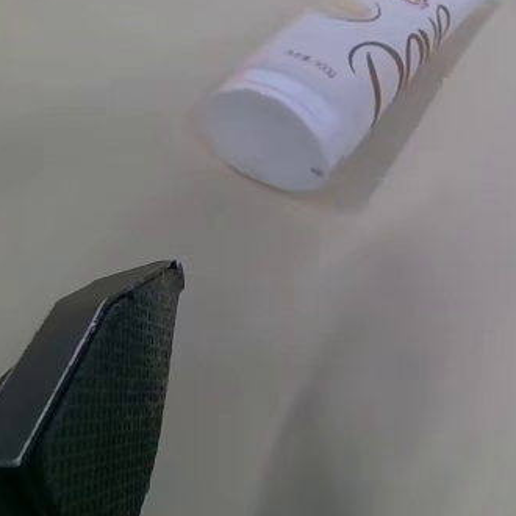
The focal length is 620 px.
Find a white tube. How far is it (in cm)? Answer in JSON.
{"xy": [301, 105], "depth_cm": 16.4}
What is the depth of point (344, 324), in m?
0.159
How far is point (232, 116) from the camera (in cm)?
17.1
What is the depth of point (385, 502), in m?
0.131
